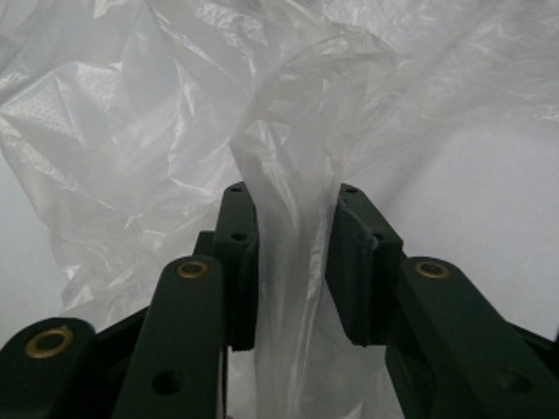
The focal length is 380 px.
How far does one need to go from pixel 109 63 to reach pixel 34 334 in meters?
0.139

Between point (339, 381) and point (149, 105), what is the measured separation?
0.124 m

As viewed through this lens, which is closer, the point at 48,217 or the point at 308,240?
the point at 308,240

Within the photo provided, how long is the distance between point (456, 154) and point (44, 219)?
135mm

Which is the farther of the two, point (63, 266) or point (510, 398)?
point (63, 266)

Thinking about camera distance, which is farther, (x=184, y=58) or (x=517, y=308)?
(x=184, y=58)

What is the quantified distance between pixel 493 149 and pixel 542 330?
0.163 feet

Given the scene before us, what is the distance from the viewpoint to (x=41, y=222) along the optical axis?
0.129 m

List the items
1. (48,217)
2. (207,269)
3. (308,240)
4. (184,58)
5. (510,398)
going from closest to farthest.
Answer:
(510,398) < (207,269) < (308,240) < (48,217) < (184,58)

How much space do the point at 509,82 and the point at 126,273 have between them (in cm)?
12.9

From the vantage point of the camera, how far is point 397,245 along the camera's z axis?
78 millimetres

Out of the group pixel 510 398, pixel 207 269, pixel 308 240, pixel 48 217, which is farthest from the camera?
pixel 48 217

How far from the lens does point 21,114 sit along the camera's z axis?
0.150 metres

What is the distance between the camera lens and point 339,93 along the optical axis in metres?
0.130

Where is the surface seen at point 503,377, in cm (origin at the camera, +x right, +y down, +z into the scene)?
(2.9, 2.2, 5.0)

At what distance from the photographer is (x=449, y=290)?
6.7cm

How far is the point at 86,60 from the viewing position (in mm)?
163

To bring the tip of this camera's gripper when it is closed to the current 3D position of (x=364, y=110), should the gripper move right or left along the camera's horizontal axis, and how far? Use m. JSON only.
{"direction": "right", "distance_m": 0.023}

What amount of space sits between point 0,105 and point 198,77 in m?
0.087

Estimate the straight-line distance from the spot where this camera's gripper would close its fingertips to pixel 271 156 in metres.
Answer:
0.024

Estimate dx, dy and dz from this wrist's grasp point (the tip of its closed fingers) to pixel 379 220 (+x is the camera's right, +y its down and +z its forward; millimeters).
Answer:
(17, -4, -27)

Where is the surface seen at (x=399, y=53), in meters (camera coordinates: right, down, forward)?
(0.043, -0.056, 0.137)

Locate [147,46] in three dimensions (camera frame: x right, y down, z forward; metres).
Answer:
(-0.058, -0.072, 0.163)

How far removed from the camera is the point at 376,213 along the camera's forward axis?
0.294ft

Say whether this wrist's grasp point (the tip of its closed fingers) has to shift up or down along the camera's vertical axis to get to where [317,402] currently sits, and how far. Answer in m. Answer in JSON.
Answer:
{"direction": "down", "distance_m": 0.040}

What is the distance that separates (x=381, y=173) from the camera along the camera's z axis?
11.6 cm

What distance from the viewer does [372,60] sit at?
0.451 feet
